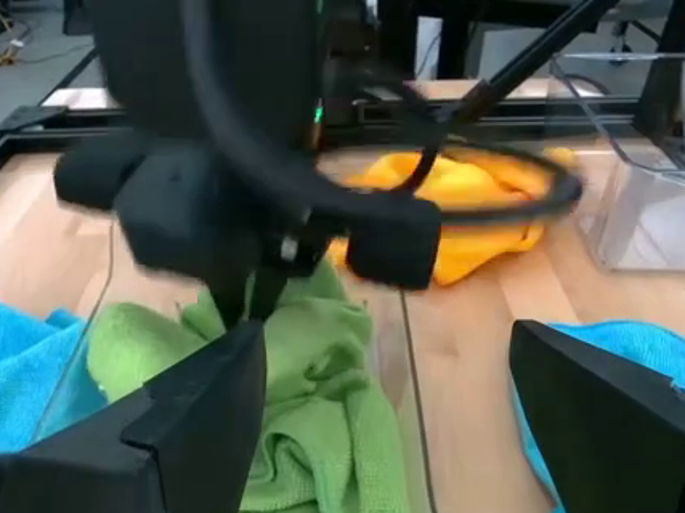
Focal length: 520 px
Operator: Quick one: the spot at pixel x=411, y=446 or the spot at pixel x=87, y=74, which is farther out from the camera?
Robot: The spot at pixel x=87, y=74
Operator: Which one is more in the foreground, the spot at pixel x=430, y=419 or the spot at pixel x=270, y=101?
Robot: The spot at pixel x=270, y=101
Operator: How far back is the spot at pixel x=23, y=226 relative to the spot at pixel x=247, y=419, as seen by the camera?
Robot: 389 mm
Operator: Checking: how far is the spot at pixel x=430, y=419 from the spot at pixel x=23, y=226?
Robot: 406 mm
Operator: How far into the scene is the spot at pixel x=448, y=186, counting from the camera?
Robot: 467 mm
